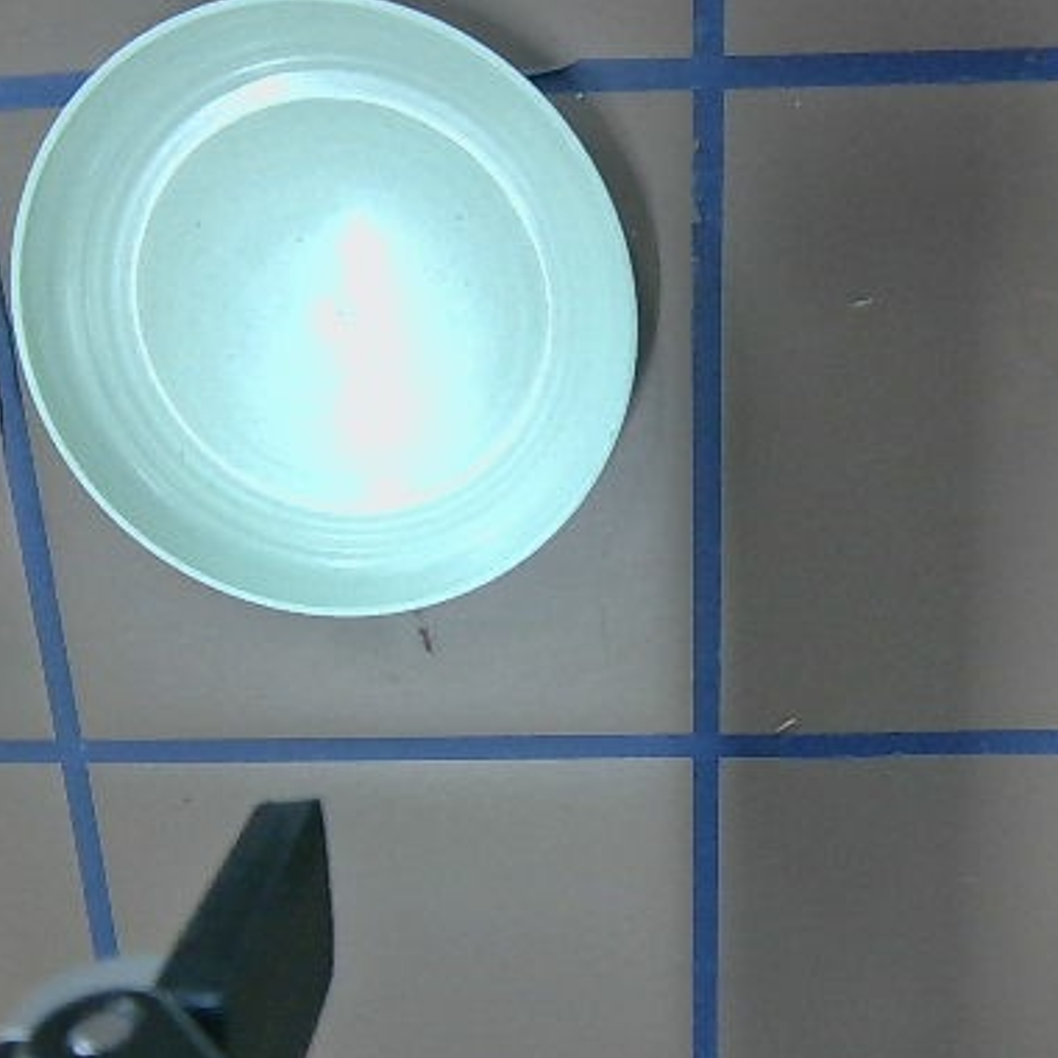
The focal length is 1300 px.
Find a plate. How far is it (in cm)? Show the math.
Position in the image: (327, 307)
Edge pixels: (95, 74), (552, 531)
Apparent span = √((552 - 95)² + (531 - 74)²) = 646 px
Physical span ≈ 19.5 cm
Distance from the camera = focal length · physical span / apparent span = 1300 · 19.5 / 646 = 39.2 cm
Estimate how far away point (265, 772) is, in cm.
49.0
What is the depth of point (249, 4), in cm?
37.7
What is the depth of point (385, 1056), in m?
0.533
